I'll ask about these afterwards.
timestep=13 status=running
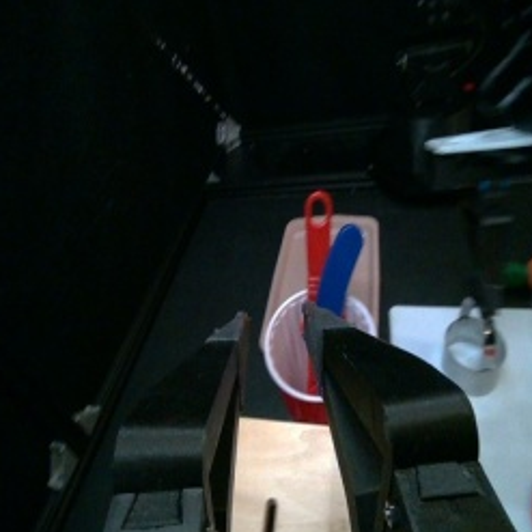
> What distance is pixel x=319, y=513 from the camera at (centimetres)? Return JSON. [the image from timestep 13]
{"value_cm": 21.4}
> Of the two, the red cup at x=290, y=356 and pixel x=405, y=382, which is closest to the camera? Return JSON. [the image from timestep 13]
{"value": "pixel x=405, y=382"}
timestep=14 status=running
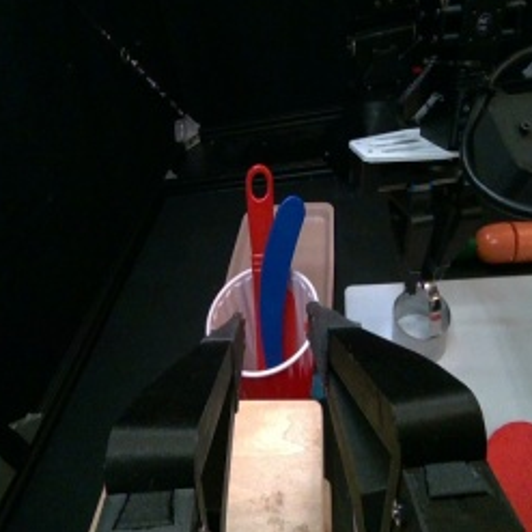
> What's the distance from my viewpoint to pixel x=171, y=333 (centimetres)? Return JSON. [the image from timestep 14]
{"value_cm": 44.1}
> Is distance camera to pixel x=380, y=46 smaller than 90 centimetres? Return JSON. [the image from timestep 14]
{"value": true}
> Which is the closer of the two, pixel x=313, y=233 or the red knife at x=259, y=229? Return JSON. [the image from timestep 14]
{"value": "red knife at x=259, y=229"}
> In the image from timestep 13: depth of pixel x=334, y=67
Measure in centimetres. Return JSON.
{"value_cm": 66.7}
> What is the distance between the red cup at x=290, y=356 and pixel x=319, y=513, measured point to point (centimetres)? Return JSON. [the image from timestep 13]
{"value_cm": 13.4}
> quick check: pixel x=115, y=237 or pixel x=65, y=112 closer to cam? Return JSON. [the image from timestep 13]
{"value": "pixel x=65, y=112"}
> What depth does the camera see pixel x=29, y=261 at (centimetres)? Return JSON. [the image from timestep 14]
{"value_cm": 40.6}
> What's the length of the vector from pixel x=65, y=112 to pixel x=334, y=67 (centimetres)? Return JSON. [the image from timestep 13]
{"value_cm": 48.6}
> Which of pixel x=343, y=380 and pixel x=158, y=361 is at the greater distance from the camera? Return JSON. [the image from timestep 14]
{"value": "pixel x=158, y=361"}
